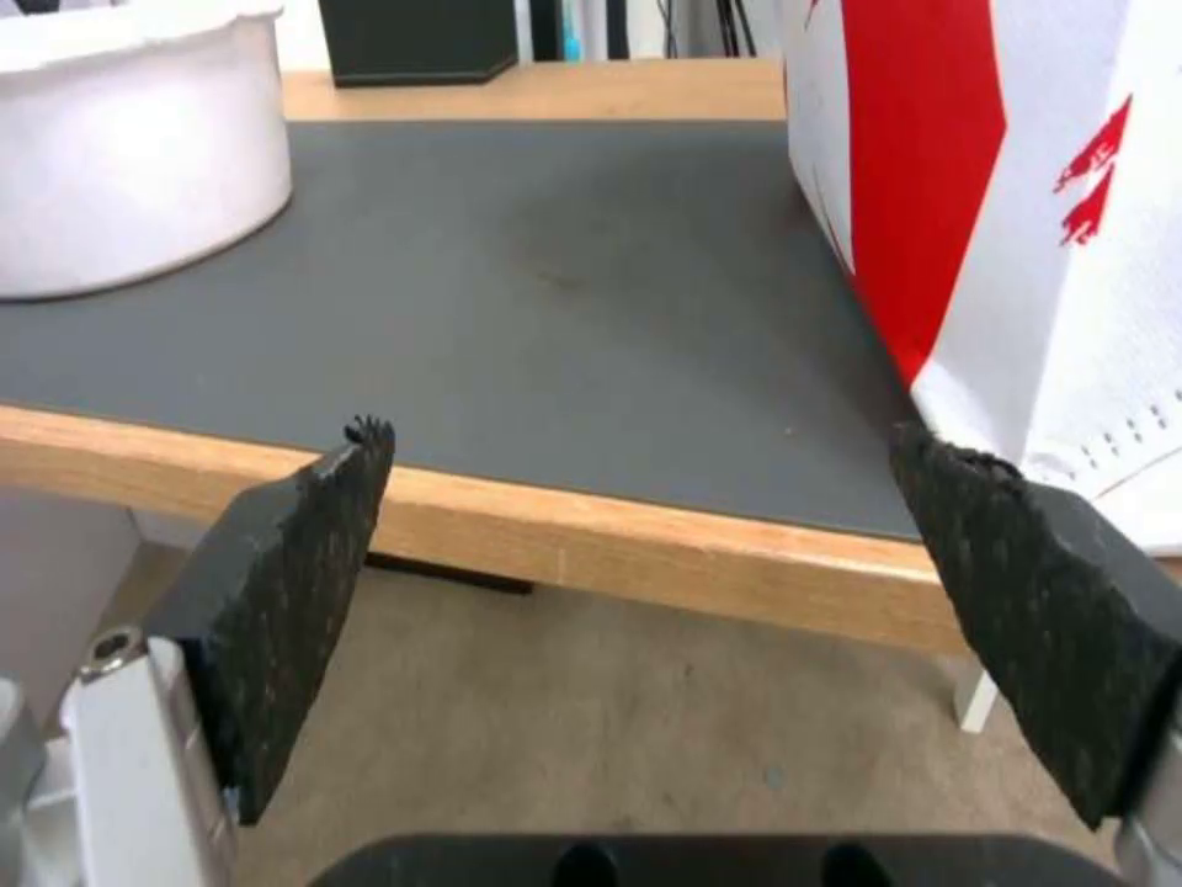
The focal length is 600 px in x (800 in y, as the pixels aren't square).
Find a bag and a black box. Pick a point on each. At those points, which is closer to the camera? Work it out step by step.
Bag: pixel (986, 149), depth ≈ 14.8 cm
Black box: pixel (383, 41), depth ≈ 69.4 cm
Compare the depths: 14.8 < 69.4
Closer to the camera: bag
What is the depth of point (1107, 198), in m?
0.137
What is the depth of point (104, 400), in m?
0.267
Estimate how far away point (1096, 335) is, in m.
0.149
